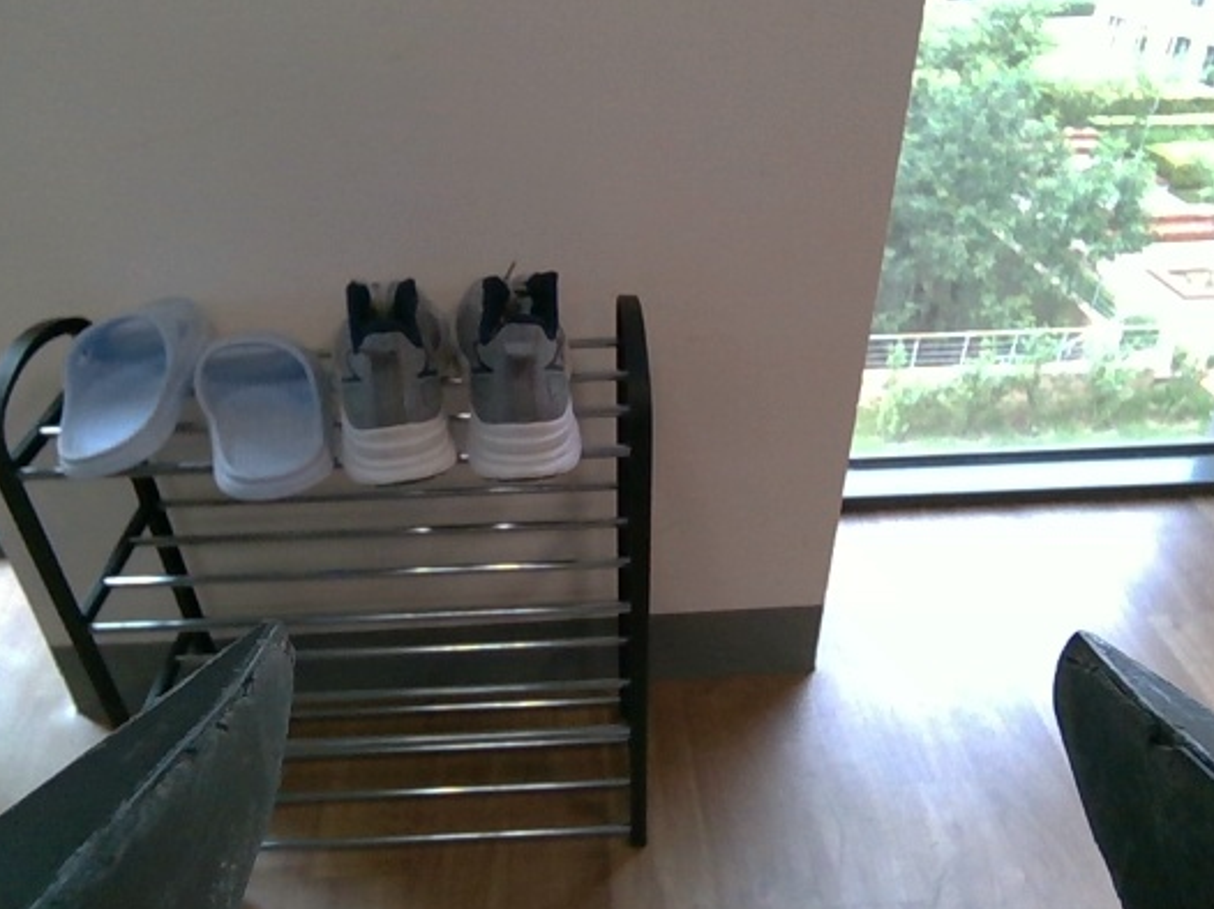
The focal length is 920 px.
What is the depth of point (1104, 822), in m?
0.09
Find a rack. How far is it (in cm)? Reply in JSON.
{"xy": [465, 748], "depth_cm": 99.9}
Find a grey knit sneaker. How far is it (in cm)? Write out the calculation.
Position in the image: (520, 432)
Edges: (470, 381), (567, 372)
Size in pixels = √((567 − 470)² + (381 − 372)²) = 97 px
True size ≈ 7.3 cm
Depth = focal length × true size ÷ size in pixels = 920 × 7.3 ÷ 97 = 69.2 cm
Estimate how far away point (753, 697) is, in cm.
109.6
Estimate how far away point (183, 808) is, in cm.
7.7
